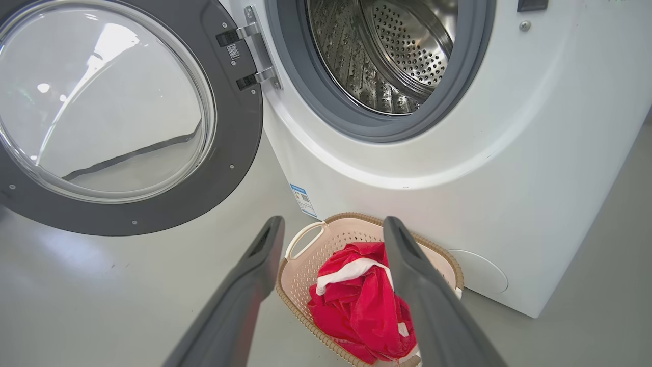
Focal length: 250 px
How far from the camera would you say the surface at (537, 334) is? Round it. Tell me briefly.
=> 41 cm from the camera.
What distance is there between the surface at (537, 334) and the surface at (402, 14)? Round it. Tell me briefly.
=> Roughly 75 cm in a straight line.
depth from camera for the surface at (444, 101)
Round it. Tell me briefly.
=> Roughly 31 cm.
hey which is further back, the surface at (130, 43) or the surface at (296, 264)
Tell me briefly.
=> My answer is the surface at (296, 264).
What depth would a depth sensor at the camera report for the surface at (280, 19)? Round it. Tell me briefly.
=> Roughly 41 cm from the viewpoint.
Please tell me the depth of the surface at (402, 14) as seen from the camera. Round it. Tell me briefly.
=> Close to 62 cm.
